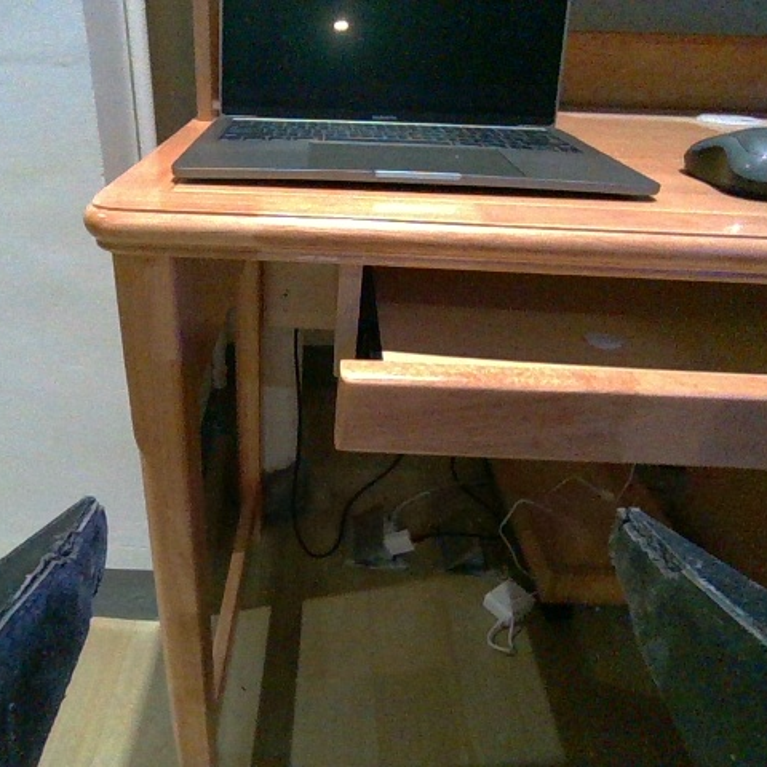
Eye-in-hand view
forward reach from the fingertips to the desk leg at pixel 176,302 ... 28.2 centimeters
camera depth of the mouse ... 38.6 centimeters
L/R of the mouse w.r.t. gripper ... right
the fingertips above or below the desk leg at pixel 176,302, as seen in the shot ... below
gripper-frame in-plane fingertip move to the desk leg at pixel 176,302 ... left: 8.3 centimeters; down: 7.6 centimeters
